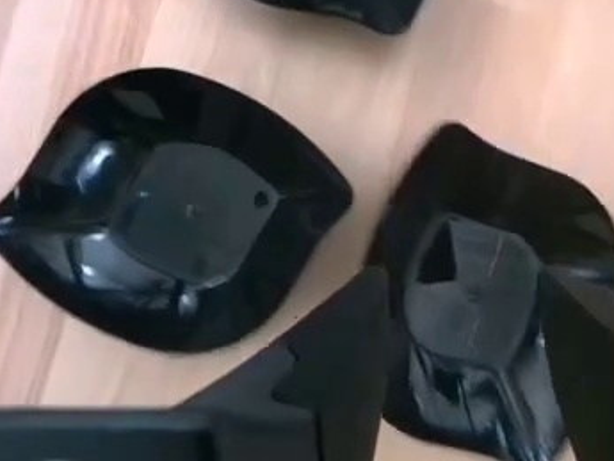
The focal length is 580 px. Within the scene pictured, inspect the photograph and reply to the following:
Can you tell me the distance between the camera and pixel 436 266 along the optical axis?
184 mm

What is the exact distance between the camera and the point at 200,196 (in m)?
0.209

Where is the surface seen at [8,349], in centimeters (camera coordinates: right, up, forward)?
(-10.1, -4.1, 22.1)

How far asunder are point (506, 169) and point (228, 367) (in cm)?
11.8

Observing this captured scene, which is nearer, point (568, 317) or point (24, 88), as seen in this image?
point (568, 317)

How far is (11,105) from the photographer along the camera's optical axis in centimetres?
22.1

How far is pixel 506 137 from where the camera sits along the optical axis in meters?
0.198

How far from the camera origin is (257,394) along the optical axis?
0.064 metres

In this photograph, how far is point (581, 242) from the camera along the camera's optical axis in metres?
0.170

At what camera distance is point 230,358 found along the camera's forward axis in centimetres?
21.2

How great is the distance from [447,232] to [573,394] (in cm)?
9.9

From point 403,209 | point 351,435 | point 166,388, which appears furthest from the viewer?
point 166,388

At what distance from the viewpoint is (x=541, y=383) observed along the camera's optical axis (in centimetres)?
18.0

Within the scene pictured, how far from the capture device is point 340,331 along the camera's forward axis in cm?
7.9

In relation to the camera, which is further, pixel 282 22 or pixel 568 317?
pixel 282 22

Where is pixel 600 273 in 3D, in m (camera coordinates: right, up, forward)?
(0.092, -0.014, 0.169)

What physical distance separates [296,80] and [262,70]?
12 millimetres

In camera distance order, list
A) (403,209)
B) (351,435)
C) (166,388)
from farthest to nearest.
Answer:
(166,388) > (403,209) > (351,435)

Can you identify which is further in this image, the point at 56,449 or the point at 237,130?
the point at 237,130

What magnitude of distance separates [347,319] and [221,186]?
132 mm

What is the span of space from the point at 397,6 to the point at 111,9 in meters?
0.102

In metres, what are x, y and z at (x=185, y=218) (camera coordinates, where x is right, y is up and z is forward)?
(-0.040, 0.004, 0.209)

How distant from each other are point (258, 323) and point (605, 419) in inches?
4.90
